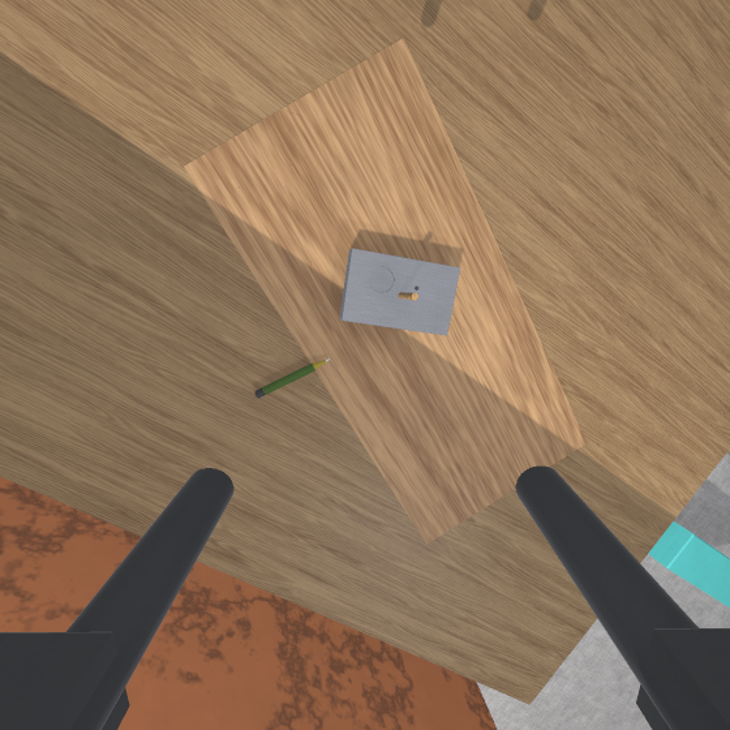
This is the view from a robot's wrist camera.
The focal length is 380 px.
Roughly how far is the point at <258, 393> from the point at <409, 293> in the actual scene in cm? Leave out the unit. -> 20.9
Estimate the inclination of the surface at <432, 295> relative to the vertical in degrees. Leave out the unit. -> 90
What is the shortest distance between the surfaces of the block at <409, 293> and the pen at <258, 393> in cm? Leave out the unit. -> 4.9
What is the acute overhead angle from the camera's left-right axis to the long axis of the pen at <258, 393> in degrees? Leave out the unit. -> 25
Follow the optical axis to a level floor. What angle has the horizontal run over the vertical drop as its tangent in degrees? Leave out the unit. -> 15
